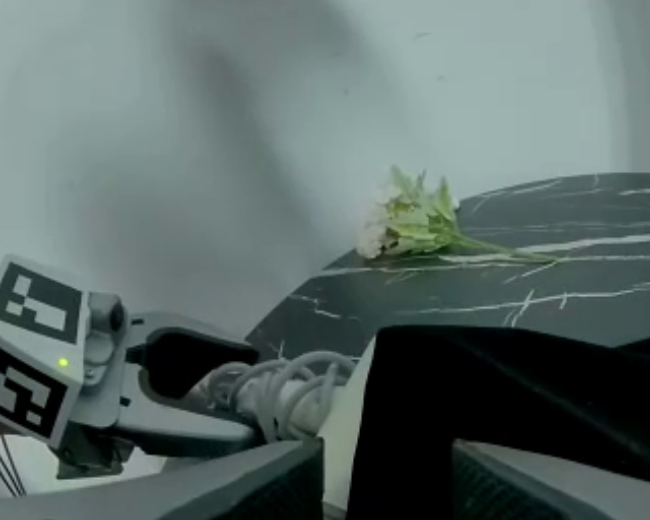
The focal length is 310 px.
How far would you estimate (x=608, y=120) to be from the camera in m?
0.54

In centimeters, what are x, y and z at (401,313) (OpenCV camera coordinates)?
(7.5, 5.3, 29.6)

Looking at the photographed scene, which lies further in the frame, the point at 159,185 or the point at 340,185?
the point at 340,185

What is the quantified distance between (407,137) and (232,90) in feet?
0.87

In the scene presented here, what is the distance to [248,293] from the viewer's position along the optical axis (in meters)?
0.46

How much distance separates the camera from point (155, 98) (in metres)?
0.37

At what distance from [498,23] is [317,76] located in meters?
0.36

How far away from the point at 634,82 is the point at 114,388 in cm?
109.8

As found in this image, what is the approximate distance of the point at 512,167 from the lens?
0.52m

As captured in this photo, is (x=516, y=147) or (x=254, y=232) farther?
(x=516, y=147)

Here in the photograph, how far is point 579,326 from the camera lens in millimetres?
176

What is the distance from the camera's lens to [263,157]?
1.412 feet

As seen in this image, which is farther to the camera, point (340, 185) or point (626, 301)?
point (340, 185)

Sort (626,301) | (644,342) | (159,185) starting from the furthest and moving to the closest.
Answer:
(159,185) → (626,301) → (644,342)

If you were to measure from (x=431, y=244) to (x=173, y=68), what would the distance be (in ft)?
1.35

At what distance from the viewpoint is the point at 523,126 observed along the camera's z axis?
1.658 ft

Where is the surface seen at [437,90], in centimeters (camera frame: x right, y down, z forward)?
(17.5, -28.6, 46.0)

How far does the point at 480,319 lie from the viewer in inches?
9.30

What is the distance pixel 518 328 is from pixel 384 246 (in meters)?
0.25

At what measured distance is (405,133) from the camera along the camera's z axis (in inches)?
18.37

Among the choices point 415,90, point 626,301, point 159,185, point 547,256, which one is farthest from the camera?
point 415,90

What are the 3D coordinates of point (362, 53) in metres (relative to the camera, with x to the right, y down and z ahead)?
(0.046, -0.312, 0.426)

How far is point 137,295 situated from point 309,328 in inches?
10.14
